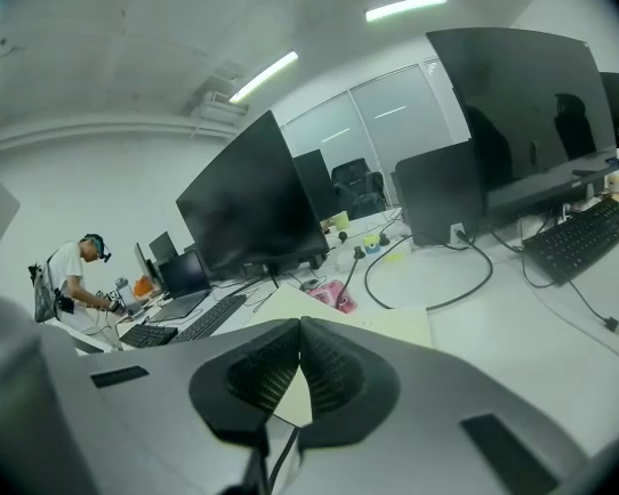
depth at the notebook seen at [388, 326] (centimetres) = 26
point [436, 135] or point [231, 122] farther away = point [231, 122]
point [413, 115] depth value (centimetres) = 204
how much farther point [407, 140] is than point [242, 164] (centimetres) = 184
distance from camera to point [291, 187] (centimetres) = 38
